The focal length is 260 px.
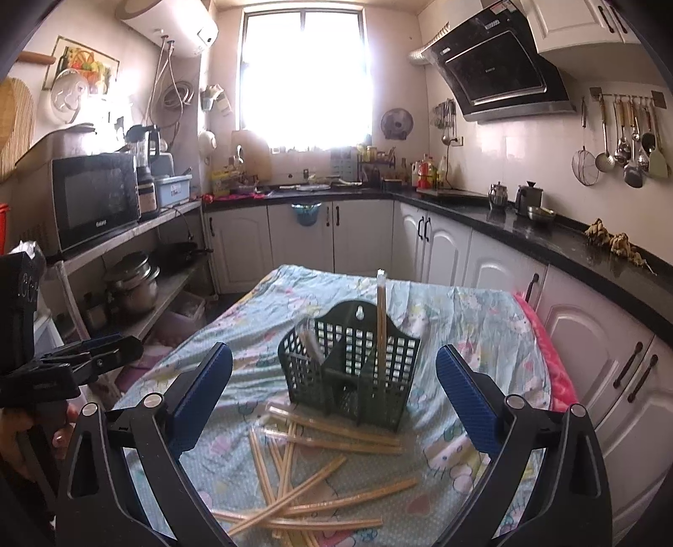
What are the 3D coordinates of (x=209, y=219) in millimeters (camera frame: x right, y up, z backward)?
(-806, 366, -1503)

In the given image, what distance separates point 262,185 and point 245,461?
2.017 metres

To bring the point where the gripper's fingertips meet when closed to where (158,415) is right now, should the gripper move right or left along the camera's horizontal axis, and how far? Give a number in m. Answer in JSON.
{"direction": "left", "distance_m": 0.056}

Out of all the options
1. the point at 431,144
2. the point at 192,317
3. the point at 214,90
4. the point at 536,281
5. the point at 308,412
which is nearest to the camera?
the point at 308,412

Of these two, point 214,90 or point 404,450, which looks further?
point 214,90

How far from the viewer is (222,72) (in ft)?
5.001

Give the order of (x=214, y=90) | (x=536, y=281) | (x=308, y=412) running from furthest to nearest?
(x=214, y=90)
(x=536, y=281)
(x=308, y=412)

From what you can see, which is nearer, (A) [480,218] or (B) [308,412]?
(B) [308,412]

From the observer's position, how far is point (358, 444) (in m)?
0.293

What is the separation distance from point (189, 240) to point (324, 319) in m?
1.514

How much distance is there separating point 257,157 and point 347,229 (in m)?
0.990

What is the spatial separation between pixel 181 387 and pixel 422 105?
252.5cm

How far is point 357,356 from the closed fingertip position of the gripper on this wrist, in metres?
0.260

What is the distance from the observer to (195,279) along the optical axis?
1.550 m

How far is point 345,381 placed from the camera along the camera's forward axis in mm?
309

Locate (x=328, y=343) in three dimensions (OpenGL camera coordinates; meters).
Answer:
(-0.008, -0.103, -0.386)

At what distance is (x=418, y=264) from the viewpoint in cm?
141.9

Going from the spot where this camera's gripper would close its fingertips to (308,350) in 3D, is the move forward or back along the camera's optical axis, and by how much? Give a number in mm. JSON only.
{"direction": "forward", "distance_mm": 166}

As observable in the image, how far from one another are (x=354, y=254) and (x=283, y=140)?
115.1 cm

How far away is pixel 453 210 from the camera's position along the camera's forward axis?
96.3 centimetres

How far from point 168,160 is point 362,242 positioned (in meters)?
1.404

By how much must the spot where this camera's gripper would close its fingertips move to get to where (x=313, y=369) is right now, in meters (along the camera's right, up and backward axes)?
(-0.027, -0.084, -0.190)

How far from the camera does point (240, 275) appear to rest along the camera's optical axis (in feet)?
5.547

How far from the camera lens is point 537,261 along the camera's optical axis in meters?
0.570

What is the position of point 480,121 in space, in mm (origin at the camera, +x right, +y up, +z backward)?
(985, 1042, -1309)

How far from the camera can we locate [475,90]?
107.8cm

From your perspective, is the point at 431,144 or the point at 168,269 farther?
the point at 431,144
